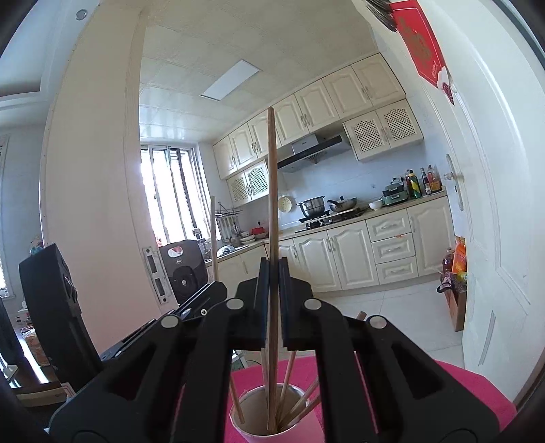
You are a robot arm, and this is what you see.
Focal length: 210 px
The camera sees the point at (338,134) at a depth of 2.18 metres.
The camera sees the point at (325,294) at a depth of 2.14 metres.
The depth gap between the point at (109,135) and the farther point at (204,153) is 2.46 metres.
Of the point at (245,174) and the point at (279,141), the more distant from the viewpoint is the point at (245,174).
